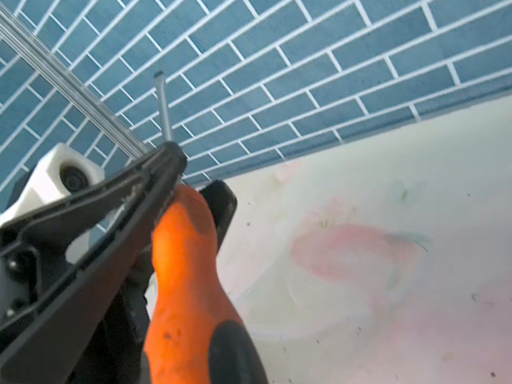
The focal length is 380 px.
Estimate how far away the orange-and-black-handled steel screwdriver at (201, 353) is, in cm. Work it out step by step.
Real span ≈ 2.5 cm
Endpoints: (149, 359), (254, 348)
Span in the image = √((254 − 149)² + (359 − 348)²) = 106 px
Depth = focal length × real span / span in the image = 380 × 2.5 / 106 = 9.0 cm
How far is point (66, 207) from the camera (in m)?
0.139
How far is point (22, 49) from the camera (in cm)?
73.4
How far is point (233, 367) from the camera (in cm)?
8.4
